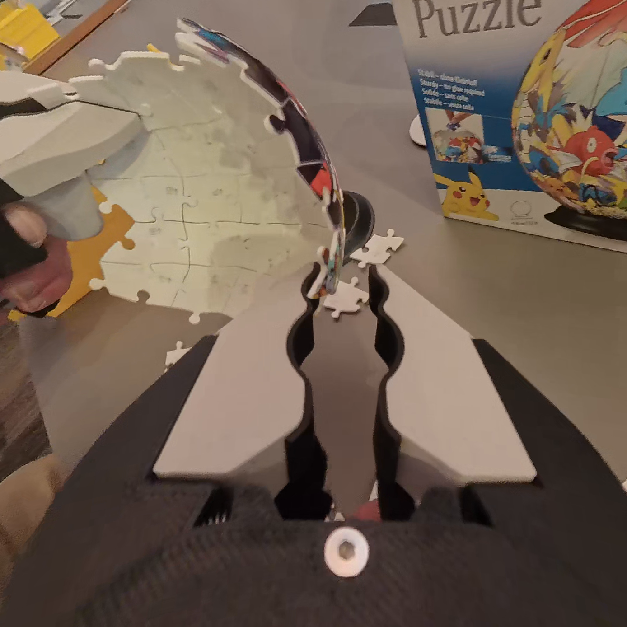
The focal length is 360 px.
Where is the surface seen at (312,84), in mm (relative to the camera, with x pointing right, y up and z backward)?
(2, 291, -452)

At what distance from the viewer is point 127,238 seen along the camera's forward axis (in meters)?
0.189

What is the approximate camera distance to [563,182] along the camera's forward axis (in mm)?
177

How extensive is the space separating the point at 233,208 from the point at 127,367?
22.3 cm

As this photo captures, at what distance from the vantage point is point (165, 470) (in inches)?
2.64

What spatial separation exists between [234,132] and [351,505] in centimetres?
19.2

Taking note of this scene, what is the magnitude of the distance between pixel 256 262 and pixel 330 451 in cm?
11.8

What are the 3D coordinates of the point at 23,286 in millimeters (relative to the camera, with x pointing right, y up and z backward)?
(-151, 15, -207)

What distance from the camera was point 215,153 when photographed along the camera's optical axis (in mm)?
169

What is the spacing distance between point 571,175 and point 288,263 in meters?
0.150

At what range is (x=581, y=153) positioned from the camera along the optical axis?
0.159 m

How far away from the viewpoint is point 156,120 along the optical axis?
16.5 centimetres

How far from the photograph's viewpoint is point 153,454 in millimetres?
70

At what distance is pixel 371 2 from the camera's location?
49.6 centimetres

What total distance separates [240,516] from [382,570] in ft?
0.075

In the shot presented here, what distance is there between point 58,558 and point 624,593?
3.10 inches

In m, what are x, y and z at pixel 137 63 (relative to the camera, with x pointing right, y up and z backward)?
(-0.066, 0.095, -0.141)

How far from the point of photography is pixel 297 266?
0.170 metres
